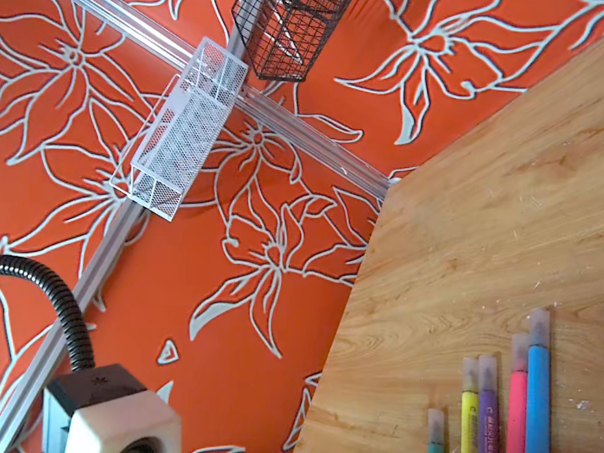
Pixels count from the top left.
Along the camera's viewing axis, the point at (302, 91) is 85.1 cm out.
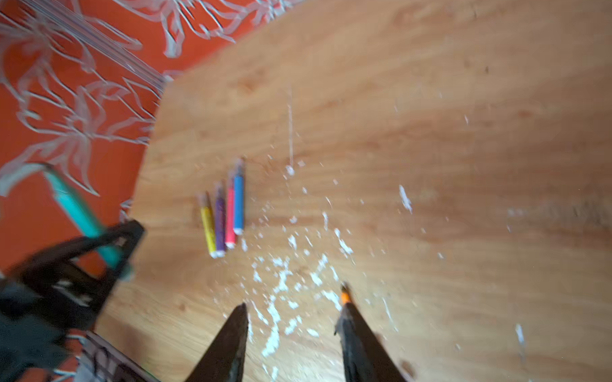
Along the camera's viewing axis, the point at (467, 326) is 21.6 cm out.
